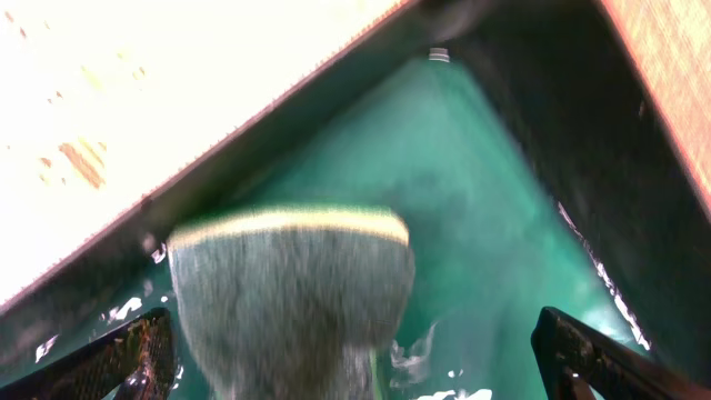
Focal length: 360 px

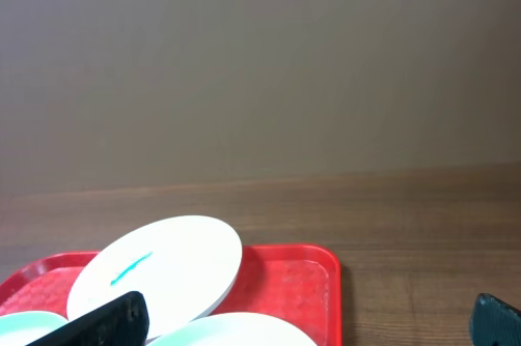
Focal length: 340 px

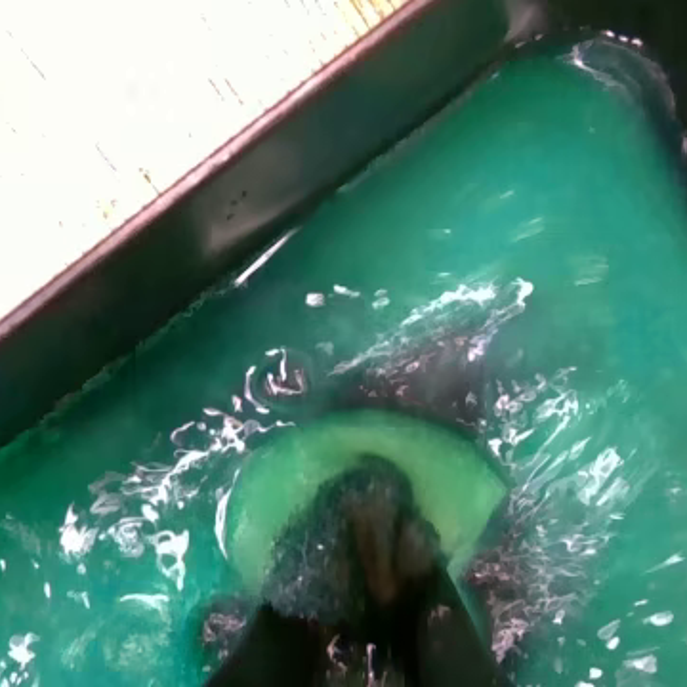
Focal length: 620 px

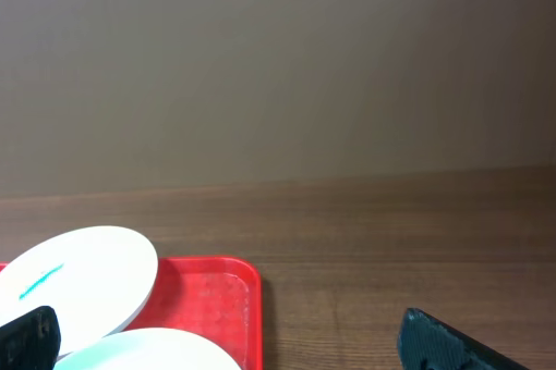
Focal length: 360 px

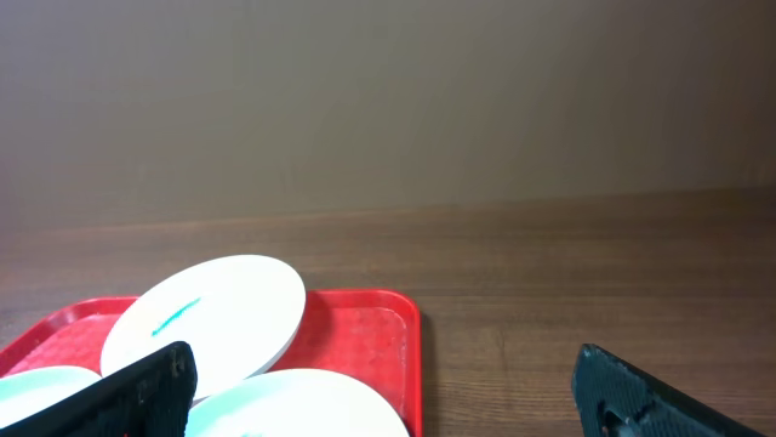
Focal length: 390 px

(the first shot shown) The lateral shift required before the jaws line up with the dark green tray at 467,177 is 0.036 m to the right.
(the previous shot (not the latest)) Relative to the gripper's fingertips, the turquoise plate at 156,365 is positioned 0.061 m to the left, 0.181 m down and 0.136 m forward.
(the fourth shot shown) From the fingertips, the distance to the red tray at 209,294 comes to 0.291 m.
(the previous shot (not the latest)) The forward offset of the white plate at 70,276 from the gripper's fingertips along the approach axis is 0.260 m.
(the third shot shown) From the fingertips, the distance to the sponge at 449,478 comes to 0.019 m.
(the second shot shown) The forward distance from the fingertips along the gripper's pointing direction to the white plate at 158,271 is 0.249 m.
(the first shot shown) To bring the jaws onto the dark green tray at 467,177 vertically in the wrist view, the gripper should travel 0.028 m up.
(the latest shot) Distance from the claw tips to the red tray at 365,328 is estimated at 0.295 m.
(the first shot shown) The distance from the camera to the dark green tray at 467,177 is 0.116 m.
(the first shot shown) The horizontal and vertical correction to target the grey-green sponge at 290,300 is 0.014 m to the left and 0.016 m up.
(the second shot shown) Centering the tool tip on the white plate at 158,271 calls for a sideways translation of 0.182 m to the left.
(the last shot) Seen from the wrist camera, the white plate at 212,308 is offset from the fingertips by 0.182 m to the left.
